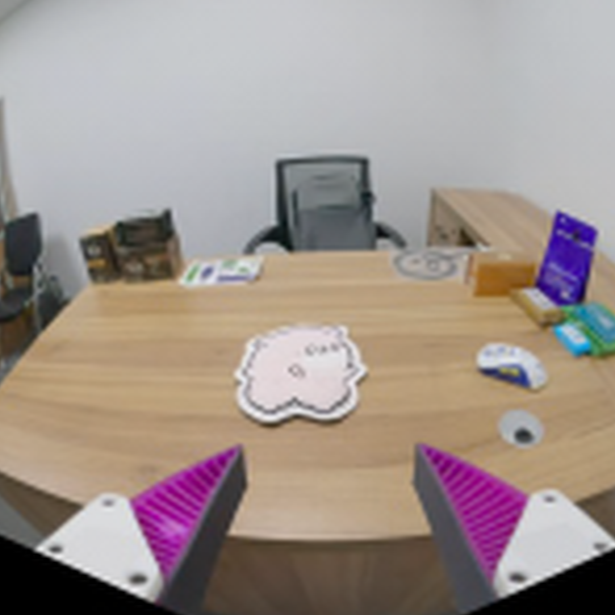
Is the point at column 135, row 311 nearer the camera than the point at column 286, row 403 is?
Answer:
no
depth from camera for the point at column 579, row 77
(in inches) A rough figure will do.
Answer:
Maybe 32 in.
Which is closer: the point at column 161, row 328, the point at column 43, row 223?
Answer:
It's the point at column 161, row 328.
Tell me the distance from the viewpoint to the point at column 299, row 591. (in inches) A rough figure will do.
Answer:
It's roughly 17 in from the lens.
